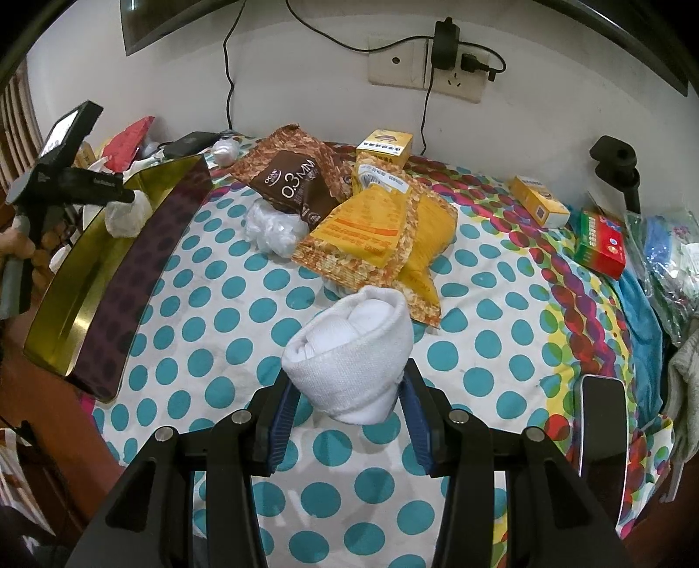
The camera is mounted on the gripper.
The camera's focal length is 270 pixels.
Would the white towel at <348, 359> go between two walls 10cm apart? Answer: Yes
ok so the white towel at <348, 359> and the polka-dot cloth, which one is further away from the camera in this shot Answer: polka-dot cloth
